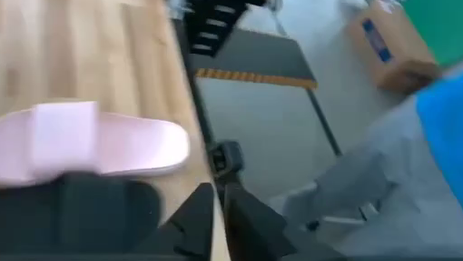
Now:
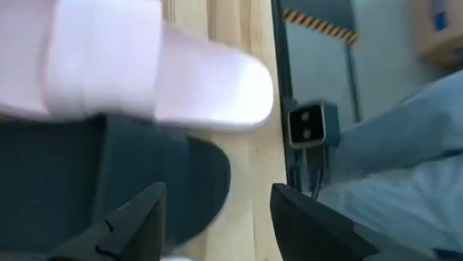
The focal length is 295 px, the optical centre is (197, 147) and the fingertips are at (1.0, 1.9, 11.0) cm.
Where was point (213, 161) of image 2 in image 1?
[146, 194]
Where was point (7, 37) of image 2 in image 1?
[6, 140]
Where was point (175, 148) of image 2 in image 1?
[113, 189]
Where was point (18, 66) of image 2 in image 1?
[12, 156]
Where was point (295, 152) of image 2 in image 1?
[222, 179]
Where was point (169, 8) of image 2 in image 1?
[112, 103]
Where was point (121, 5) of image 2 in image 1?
[70, 109]
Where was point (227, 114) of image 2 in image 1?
[153, 162]
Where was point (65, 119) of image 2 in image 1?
[42, 182]
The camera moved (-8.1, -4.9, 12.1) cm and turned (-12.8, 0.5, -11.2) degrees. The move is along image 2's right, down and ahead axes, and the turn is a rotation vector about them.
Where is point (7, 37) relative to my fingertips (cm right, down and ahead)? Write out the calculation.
Match in image 1: (6, 140)
Lens distortion: small
Corrected for the turn = (6, 140) rotated by (12.8, -0.5, 11.2) degrees = (5, 33)
Disparity in y = 33 - 37 = -4 px, too small to triangulate
Depth ≈ 18.9 cm
Right of the camera = (x - centre x) × depth / focal length = (7 - 197) × 18.9 / 295 = -12.2 cm
Down from the camera = (y - centre y) × depth / focal length = (37 - 147) × 18.9 / 295 = -7.0 cm
Offset = (right, down, depth) - fingertips = (-12.2, -7.0, 18.9) - (1.0, 1.9, 11.0) = (-13.2, -8.9, 7.9) cm
Is that point where the fingertips would close? no
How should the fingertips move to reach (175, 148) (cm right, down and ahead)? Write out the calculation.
Match in image 1: (113, 189)
Lens distortion: small
Corrected for the turn = (113, 189) rotated by (12.8, -0.5, 11.2) degrees = (110, 106)
Disparity in x = 110 - 175 = -65 px
Pixels from centre = 110 - 197 = -87 px
Depth = (focal length × move right - pixels from centre × move ahead) / disparity = (295 × (-8.1) - (-87) × 12.1) / (-65) = (-2389.5 - (-1052.7)) / (-65) = -1336.8 / (-65) = 20.6 cm
Right of the camera = (x - centre x) × depth / focal length = (175 - 197) × 20.6 / 295 = -1.5 cm
Down from the camera = (y - centre y) × depth / focal length = (148 - 147) × 20.6 / 295 = 0.1 cm
Offset = (right, down, depth) - fingertips = (-1.5, 0.1, 20.6) - (1.0, 1.9, 11.0) = (-2.5, -1.8, 9.6) cm
Is that point where the fingertips would close? no
